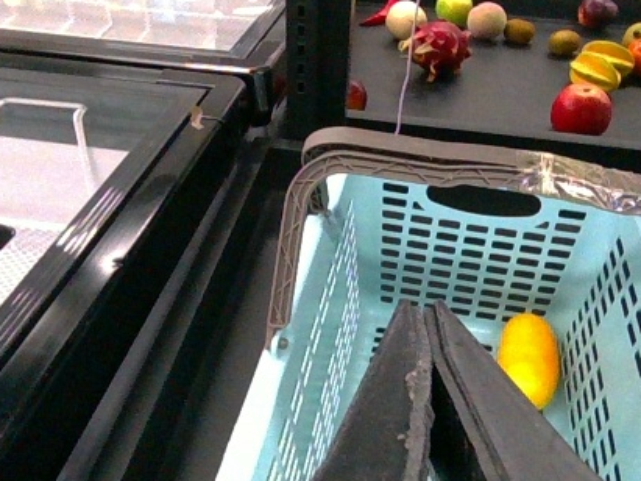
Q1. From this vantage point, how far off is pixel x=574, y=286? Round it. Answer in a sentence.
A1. The distance from the camera to pixel x=574, y=286 is 0.61 metres.

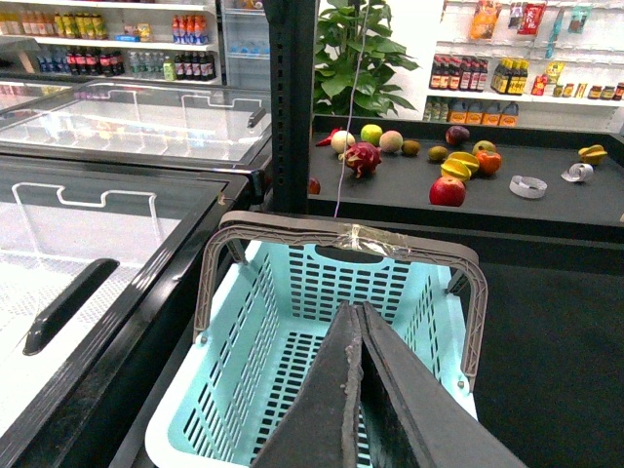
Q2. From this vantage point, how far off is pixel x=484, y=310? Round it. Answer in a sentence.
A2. The distance from the camera to pixel x=484, y=310 is 0.37 metres.

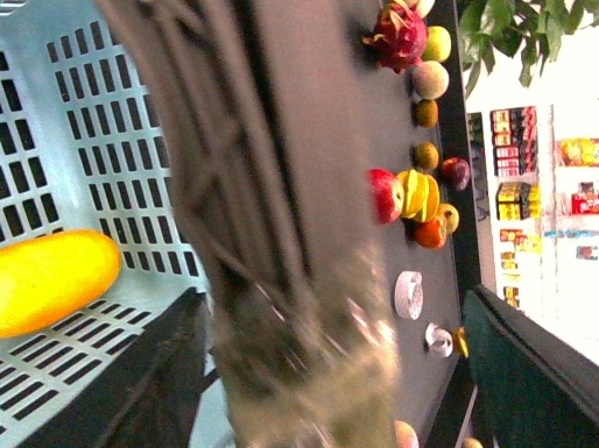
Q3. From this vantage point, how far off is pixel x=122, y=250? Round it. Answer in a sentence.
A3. The distance from the camera to pixel x=122, y=250 is 0.35 metres.

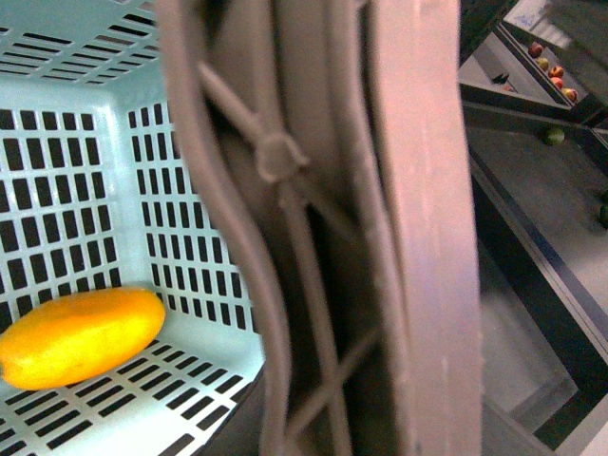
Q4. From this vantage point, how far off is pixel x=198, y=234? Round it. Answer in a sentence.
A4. The distance from the camera to pixel x=198, y=234 is 0.29 metres.

